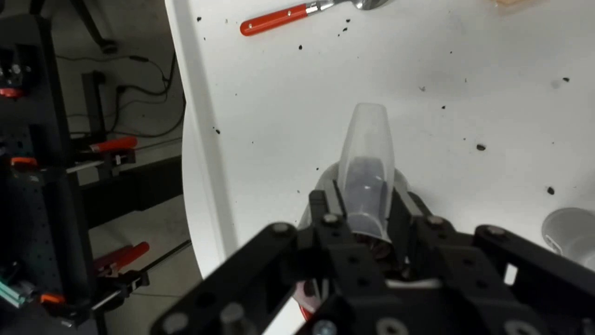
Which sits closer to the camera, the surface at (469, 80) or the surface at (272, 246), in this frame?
the surface at (272, 246)
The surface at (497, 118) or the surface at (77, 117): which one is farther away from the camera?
the surface at (77, 117)
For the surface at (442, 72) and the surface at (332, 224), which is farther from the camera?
the surface at (442, 72)
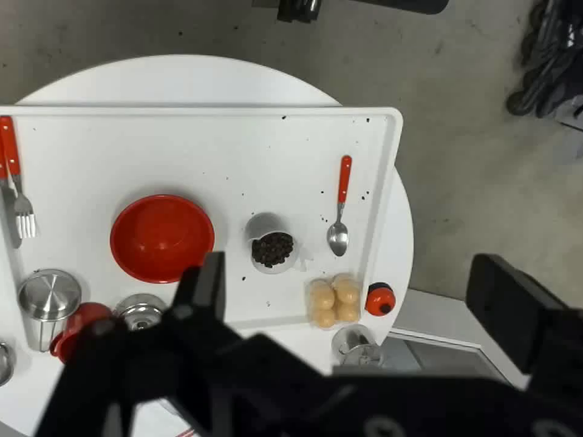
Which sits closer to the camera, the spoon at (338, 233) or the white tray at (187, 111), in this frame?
the white tray
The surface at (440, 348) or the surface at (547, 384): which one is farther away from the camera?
the surface at (440, 348)
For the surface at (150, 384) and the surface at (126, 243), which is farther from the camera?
the surface at (126, 243)
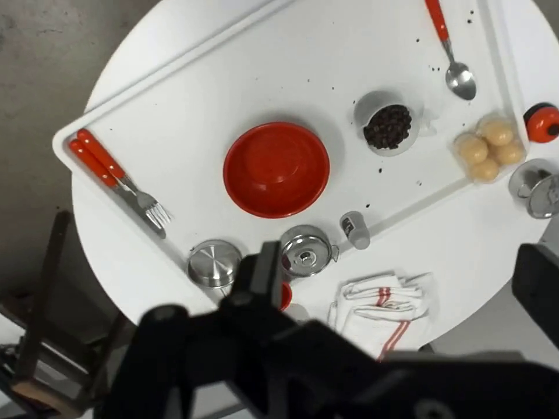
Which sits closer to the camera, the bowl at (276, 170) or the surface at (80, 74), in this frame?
the bowl at (276, 170)
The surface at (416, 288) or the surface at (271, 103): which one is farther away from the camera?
the surface at (416, 288)
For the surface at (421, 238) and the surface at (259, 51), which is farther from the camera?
the surface at (421, 238)
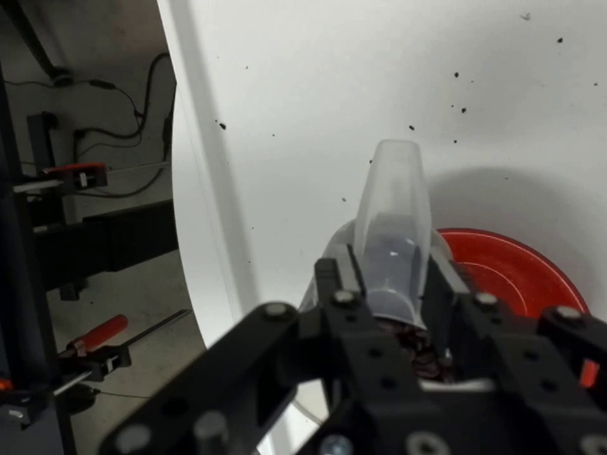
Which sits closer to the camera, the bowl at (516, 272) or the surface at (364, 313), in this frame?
the surface at (364, 313)
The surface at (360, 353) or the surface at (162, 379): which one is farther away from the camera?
the surface at (162, 379)
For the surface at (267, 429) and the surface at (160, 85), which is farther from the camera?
the surface at (160, 85)
